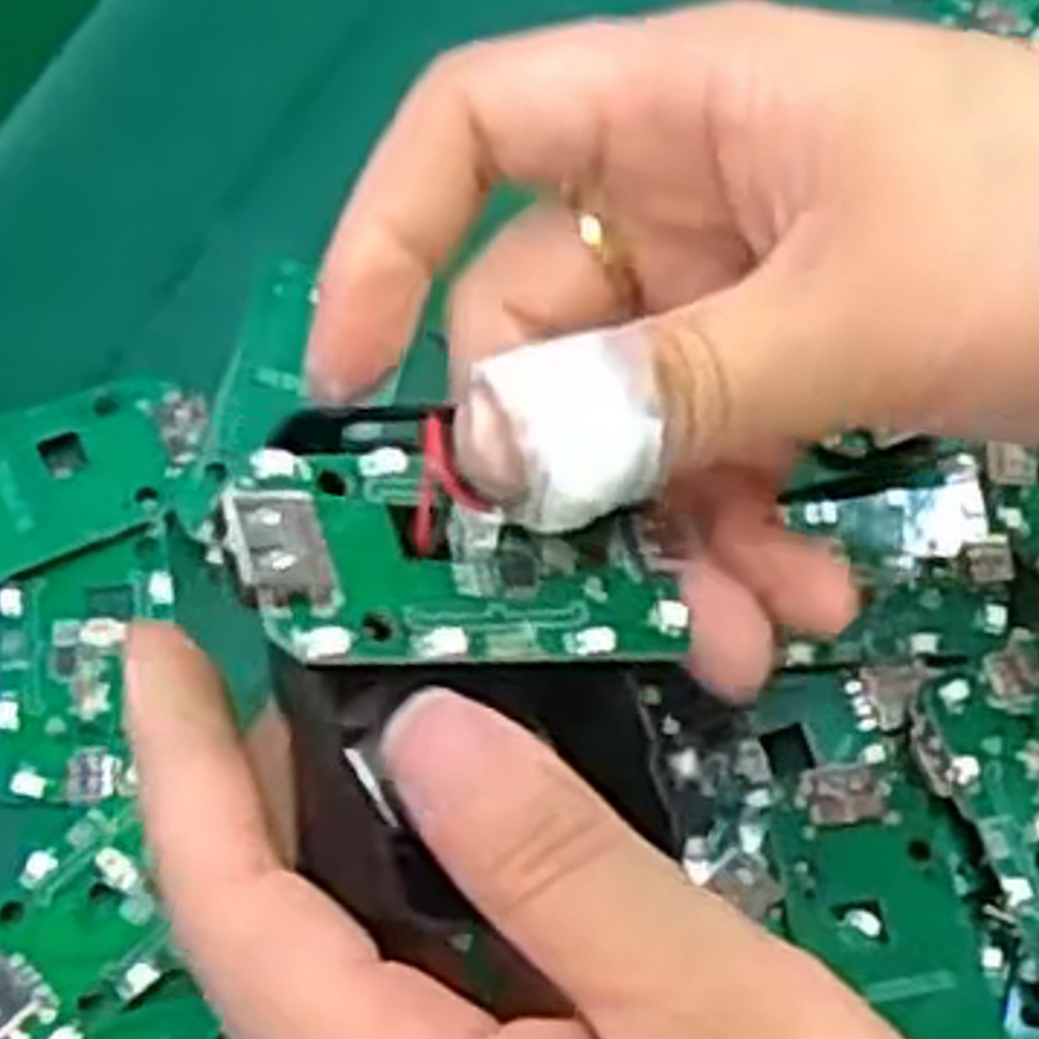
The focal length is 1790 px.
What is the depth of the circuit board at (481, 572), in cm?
22.4
